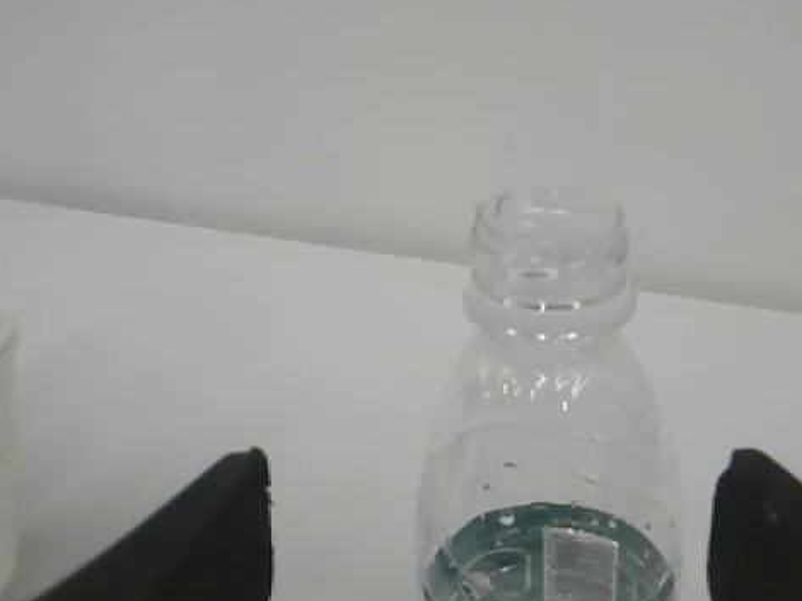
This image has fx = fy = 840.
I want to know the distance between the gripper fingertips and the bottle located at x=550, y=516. 9.0 cm
